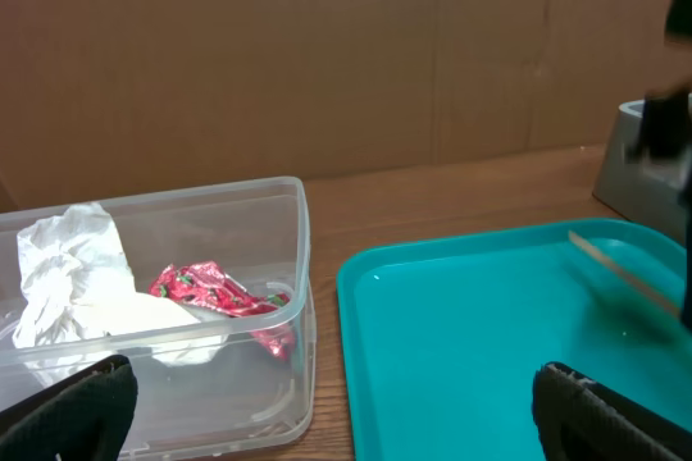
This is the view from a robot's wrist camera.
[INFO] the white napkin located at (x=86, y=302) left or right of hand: left
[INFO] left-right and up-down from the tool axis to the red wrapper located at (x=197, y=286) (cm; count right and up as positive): -11.6, -12.2
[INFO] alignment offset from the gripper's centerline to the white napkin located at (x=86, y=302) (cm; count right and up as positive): -19.3, -11.7
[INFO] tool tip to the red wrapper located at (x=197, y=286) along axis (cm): 22.2
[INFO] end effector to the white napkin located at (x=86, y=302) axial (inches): 7.5
